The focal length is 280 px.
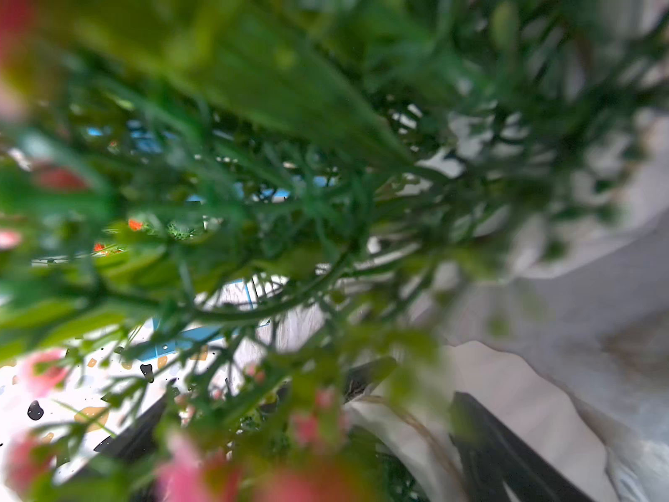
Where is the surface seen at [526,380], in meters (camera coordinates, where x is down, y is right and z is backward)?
(0.056, 0.089, -0.138)

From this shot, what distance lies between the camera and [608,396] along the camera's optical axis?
117 millimetres

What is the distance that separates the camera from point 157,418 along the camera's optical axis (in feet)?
0.251

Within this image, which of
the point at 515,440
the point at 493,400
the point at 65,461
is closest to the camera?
the point at 65,461

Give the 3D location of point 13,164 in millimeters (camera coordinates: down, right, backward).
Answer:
(-13, -51, -41)

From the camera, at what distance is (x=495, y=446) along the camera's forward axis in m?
0.076

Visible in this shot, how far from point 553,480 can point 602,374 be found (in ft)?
0.256

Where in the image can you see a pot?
(402, 439)

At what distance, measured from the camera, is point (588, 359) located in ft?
0.395

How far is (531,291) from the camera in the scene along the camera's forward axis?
133mm

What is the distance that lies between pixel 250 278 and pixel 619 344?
0.448 ft

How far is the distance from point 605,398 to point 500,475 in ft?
0.248

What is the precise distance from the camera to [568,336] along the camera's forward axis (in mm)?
125

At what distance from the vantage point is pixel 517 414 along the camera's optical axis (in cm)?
14.0

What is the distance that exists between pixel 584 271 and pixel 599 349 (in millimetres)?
29

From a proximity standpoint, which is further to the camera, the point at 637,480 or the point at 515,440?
the point at 637,480

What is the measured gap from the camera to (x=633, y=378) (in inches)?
4.37

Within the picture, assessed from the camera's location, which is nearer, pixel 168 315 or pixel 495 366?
pixel 168 315
